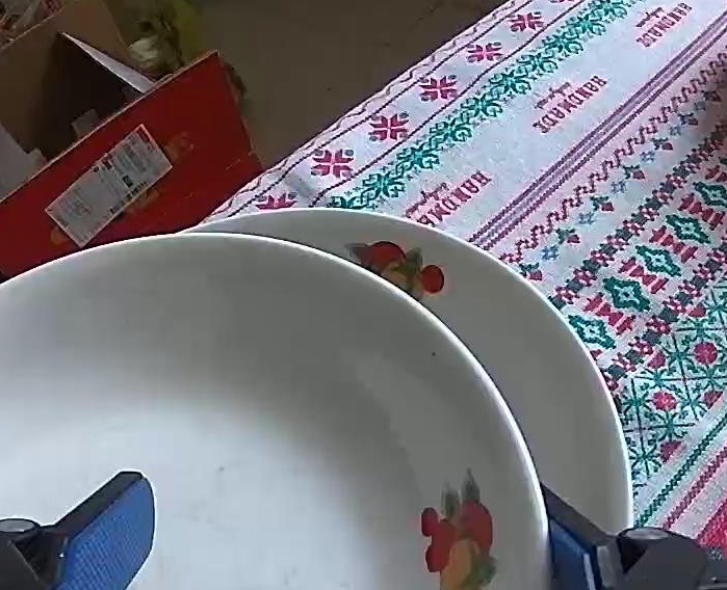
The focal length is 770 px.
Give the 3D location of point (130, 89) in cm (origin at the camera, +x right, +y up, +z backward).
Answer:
(-24.7, 22.0, -78.2)

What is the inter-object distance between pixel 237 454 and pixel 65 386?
49mm

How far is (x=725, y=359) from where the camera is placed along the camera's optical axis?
0.204 meters

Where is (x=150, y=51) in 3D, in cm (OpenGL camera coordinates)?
(-32.4, 37.6, -111.8)

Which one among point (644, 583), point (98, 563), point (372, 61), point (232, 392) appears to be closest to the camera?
point (644, 583)

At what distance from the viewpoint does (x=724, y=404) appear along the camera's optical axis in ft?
0.643

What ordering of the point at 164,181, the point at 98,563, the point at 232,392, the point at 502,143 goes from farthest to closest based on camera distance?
the point at 164,181
the point at 502,143
the point at 232,392
the point at 98,563

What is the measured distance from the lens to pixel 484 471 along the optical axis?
13.0cm

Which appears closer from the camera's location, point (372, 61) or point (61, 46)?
point (61, 46)

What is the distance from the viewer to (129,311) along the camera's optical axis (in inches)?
7.01

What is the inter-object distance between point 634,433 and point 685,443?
0.047ft

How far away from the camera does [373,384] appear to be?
0.154 m

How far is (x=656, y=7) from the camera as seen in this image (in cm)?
30.6

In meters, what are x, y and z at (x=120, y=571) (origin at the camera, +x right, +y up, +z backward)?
(-0.039, -0.045, -0.116)

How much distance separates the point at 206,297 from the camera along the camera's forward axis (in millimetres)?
173

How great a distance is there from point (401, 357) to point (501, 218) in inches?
4.50

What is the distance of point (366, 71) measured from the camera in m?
1.257

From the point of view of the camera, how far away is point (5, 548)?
8.6 cm

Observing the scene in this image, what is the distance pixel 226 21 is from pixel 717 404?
1434 millimetres

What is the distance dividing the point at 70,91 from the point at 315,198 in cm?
81.8

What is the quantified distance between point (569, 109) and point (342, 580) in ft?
0.658

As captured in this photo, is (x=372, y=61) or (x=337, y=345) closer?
(x=337, y=345)
